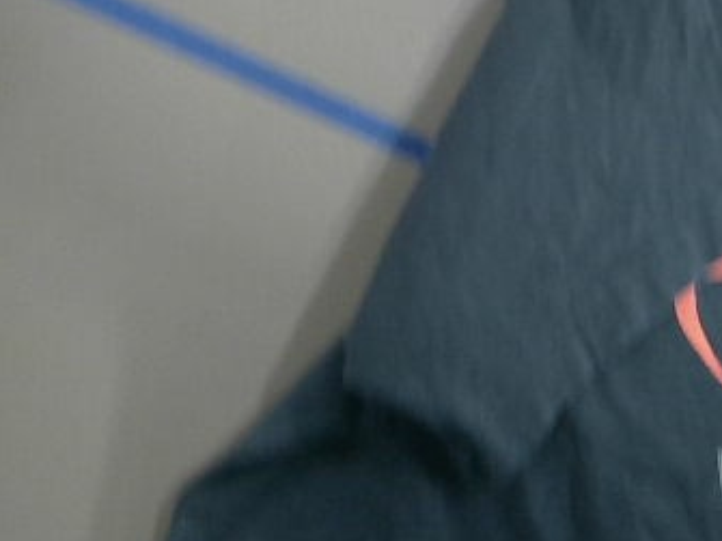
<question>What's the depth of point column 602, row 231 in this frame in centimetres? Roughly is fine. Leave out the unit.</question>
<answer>37</answer>
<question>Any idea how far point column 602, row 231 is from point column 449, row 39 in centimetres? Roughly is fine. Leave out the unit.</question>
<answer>9</answer>
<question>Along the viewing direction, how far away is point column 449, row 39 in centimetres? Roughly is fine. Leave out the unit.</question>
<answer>37</answer>
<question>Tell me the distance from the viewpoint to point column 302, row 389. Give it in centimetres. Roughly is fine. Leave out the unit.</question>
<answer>34</answer>
